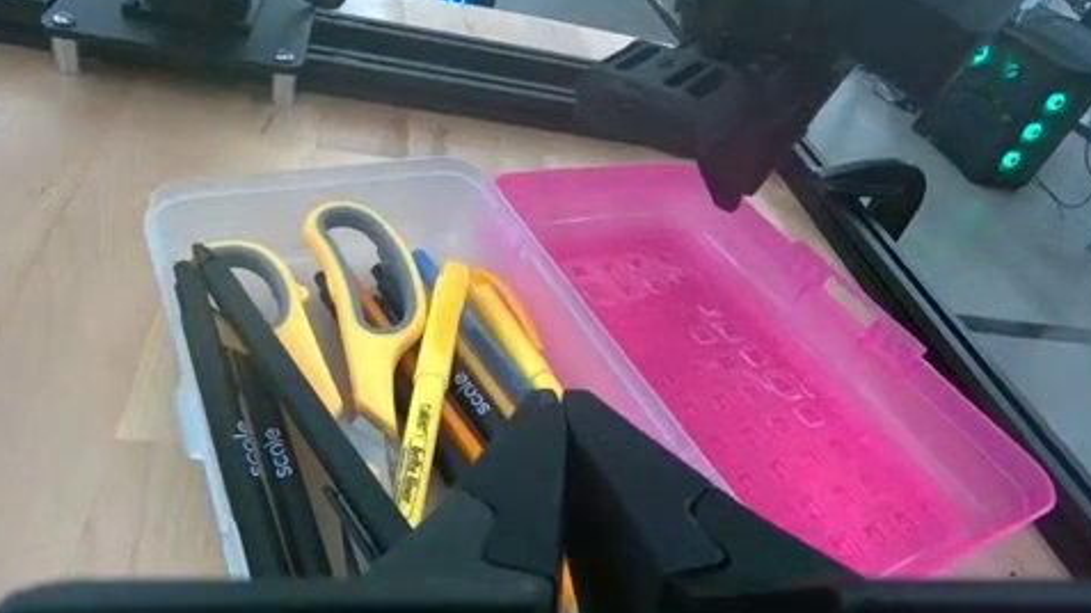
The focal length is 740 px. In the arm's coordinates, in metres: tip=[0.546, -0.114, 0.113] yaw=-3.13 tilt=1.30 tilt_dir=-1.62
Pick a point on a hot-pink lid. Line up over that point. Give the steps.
Hot-pink lid: pixel (774, 389)
Going straight down, the gripper lands: below the image
Error right in the image: about 0.133 m
Error up in the image: about 0.151 m
Image right, in the arm's axes = (cos(yaw), sin(yaw)) = (cos(-3.13), sin(-3.13)) = (-1.000, -0.012)
Image up, in the arm's axes = (-sin(yaw), cos(yaw)) = (0.012, -1.000)
Move = error right * image right + error up * image up = 0.133 * (-1.000, -0.012) + 0.151 * (0.012, -1.000) = (-0.131, -0.153) m
New position = tip + move = (0.546, -0.114) + (-0.131, -0.153) = (0.415, -0.267) m
Length of the move = sqrt((-0.131)^2 + (-0.153)^2) = 0.201 m
Already lined up (within 0.02 m)? 0.201 >= 0.02, so no
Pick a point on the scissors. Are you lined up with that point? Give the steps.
Scissors: pixel (341, 312)
Going straight down, the gripper lands: below the image
Error right in the image: about -0.046 m
Error up in the image: about 0.126 m
Image right, in the arm's axes = (cos(yaw), sin(yaw)) = (cos(-3.13), sin(-3.13)) = (-1.000, -0.012)
Image up, in the arm's axes = (-sin(yaw), cos(yaw)) = (0.012, -1.000)
Move = error right * image right + error up * image up = -0.046 * (-1.000, -0.012) + 0.126 * (0.012, -1.000) = (0.048, -0.125) m
New position = tip + move = (0.546, -0.114) + (0.048, -0.125) = (0.594, -0.239) m
Length of the move = sqrt(0.048^2 + (-0.125)^2) = 0.134 m
Lined up (within 0.02 m)? 0.134 >= 0.02, so no
